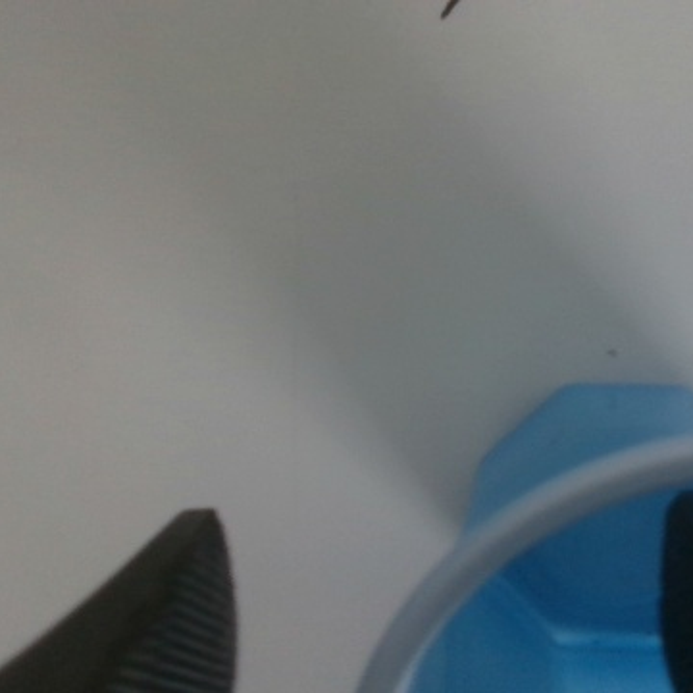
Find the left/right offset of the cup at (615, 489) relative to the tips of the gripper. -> right by 2.9 centimetres
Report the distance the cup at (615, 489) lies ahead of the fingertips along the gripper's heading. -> 3.2 centimetres
